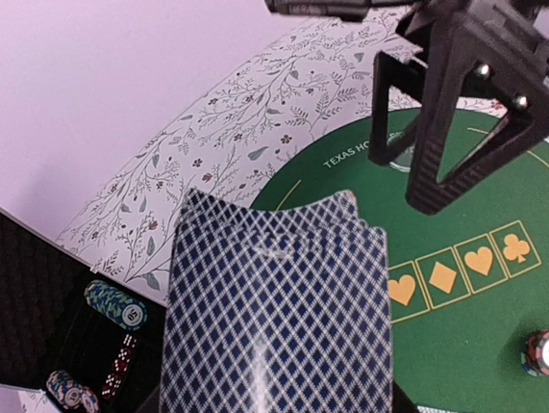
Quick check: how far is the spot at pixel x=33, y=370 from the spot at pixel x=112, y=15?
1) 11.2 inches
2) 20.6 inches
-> 2
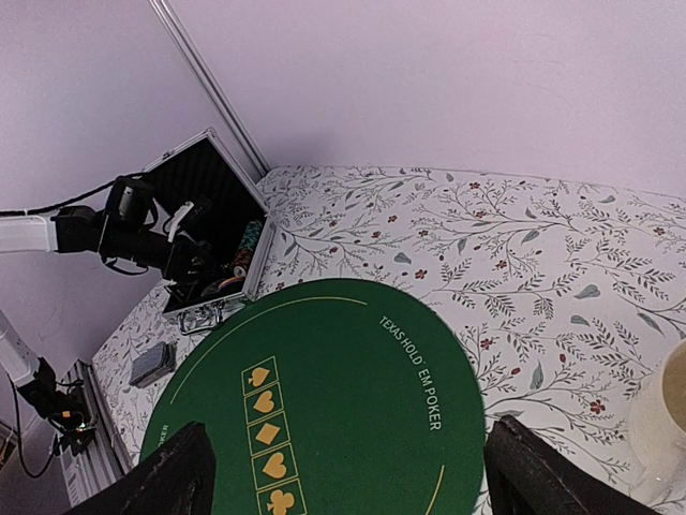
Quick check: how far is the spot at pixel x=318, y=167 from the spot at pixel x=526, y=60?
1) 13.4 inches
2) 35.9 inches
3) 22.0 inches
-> 3
